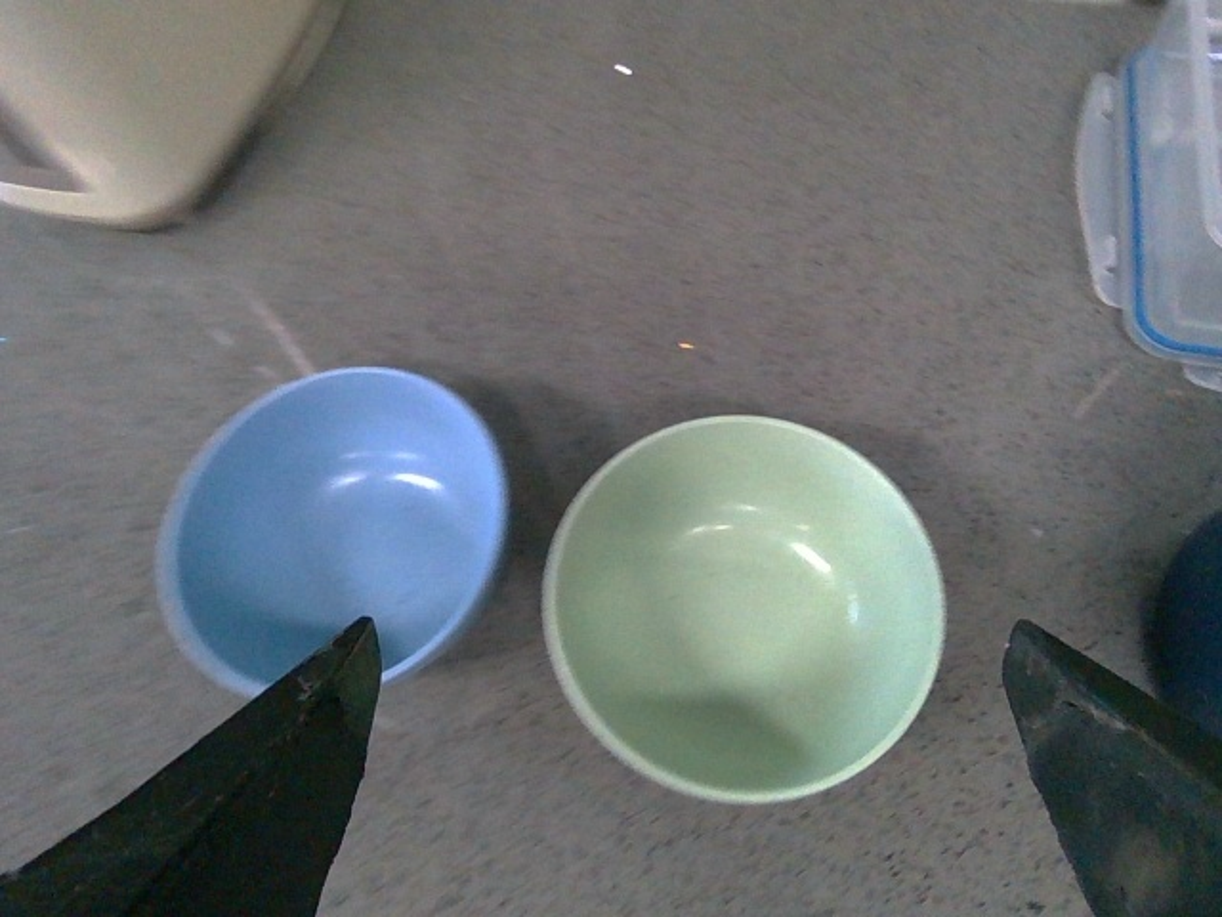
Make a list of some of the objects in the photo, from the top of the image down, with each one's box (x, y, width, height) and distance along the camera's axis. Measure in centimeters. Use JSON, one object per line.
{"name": "clear plastic food container", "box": [1075, 0, 147, 392], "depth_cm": 35.7}
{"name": "blue bowl", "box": [157, 369, 351, 326], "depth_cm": 34.4}
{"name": "light green bowl", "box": [542, 416, 403, 386], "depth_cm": 31.5}

